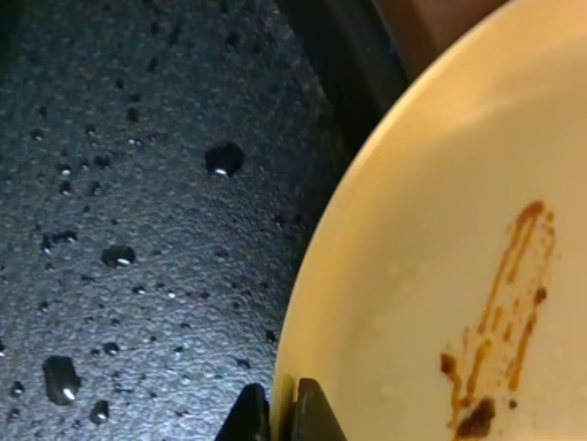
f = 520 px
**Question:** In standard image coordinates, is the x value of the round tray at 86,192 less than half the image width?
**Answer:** yes

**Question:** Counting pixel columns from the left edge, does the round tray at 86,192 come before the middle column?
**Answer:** yes

